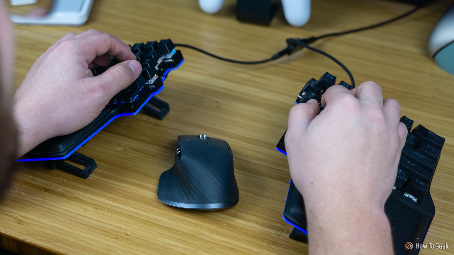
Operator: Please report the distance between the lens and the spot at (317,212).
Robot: Maybe 511 mm.
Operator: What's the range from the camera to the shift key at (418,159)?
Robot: I'd say 594 mm.
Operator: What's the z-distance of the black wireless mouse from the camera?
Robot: Its depth is about 569 mm.
